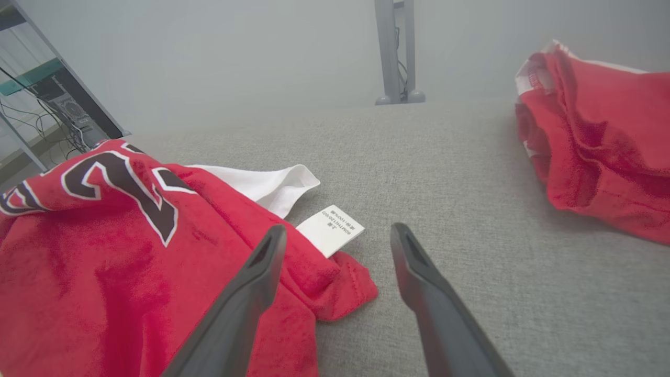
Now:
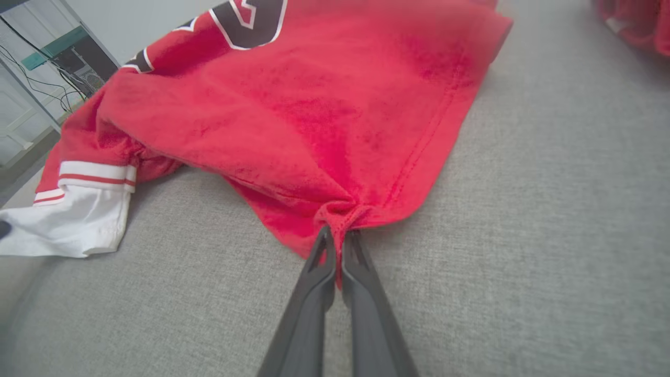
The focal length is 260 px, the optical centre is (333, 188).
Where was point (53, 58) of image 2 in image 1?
[31, 85]
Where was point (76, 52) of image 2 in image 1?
[56, 80]
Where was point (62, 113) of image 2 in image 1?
[34, 135]
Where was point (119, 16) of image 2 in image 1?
[100, 55]
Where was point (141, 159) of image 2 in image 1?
hidden
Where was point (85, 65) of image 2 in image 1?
[64, 92]
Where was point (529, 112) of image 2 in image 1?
[438, 245]
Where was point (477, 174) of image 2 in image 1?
[383, 312]
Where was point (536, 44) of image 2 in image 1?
[460, 159]
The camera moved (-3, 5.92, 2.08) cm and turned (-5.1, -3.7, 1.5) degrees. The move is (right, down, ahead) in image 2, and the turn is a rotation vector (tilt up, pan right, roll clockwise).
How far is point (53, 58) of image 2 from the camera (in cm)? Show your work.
Match in image 1: (31, 85)
Lens distortion: too large to triangulate
Estimated depth: about 93.1 cm
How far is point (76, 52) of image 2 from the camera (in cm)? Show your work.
Match in image 1: (56, 80)
Lens distortion: too large to triangulate
Estimated depth: about 100.4 cm
